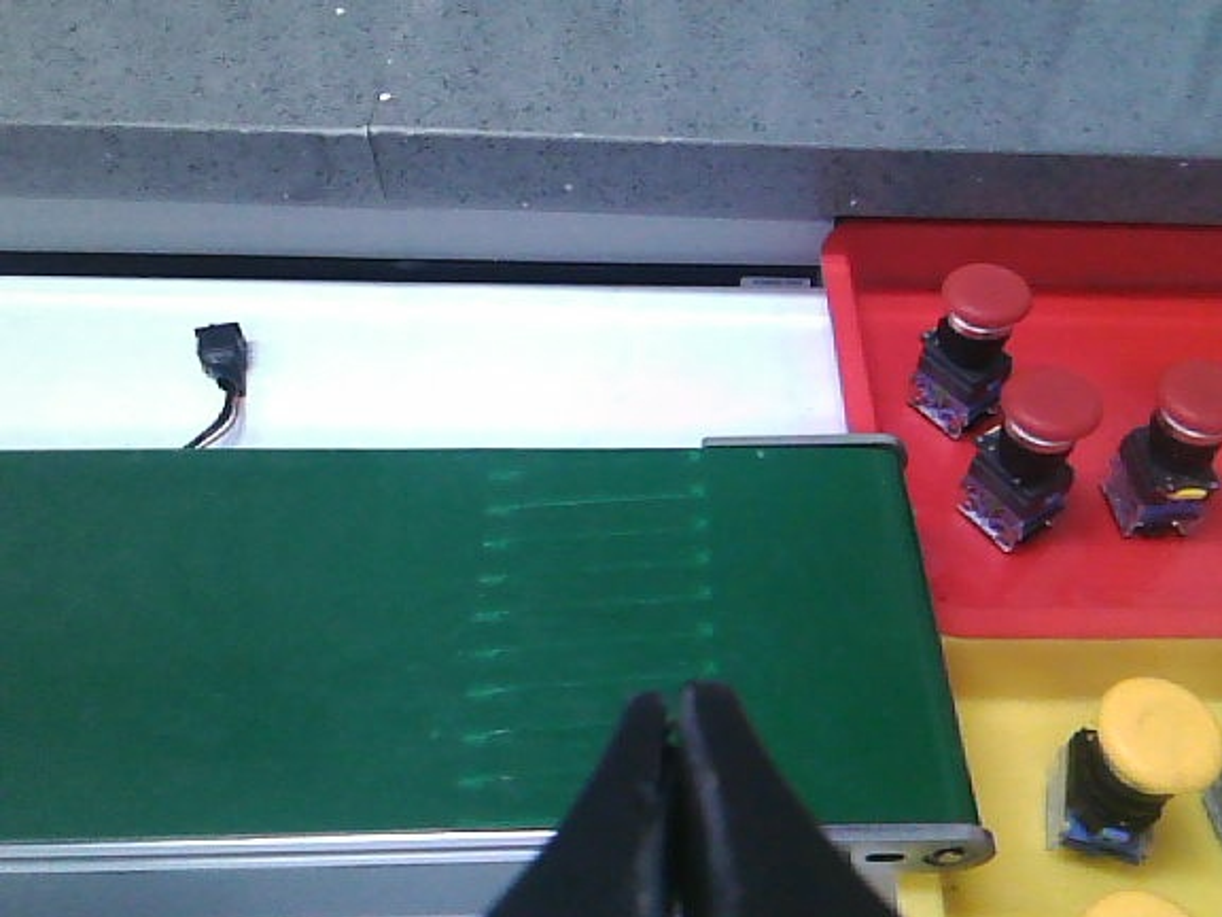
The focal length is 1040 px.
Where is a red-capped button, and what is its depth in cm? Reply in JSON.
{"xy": [987, 296], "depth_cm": 44.4}
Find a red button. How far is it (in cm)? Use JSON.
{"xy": [1053, 408], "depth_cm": 40.3}
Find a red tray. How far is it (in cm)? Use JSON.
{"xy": [1133, 298], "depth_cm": 55.5}
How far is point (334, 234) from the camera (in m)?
0.55
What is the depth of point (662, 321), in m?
0.55
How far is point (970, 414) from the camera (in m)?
0.48
